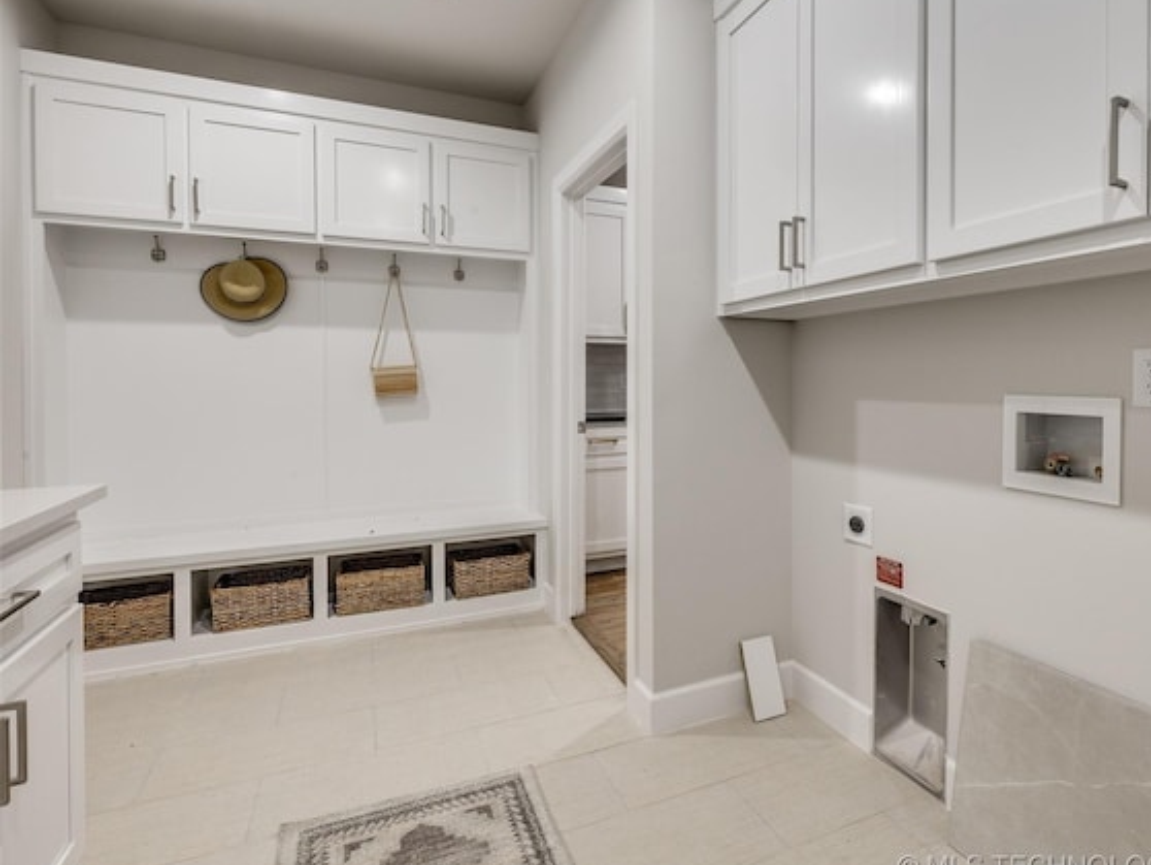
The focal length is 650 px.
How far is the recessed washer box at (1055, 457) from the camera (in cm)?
153.3
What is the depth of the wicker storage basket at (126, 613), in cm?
262.3
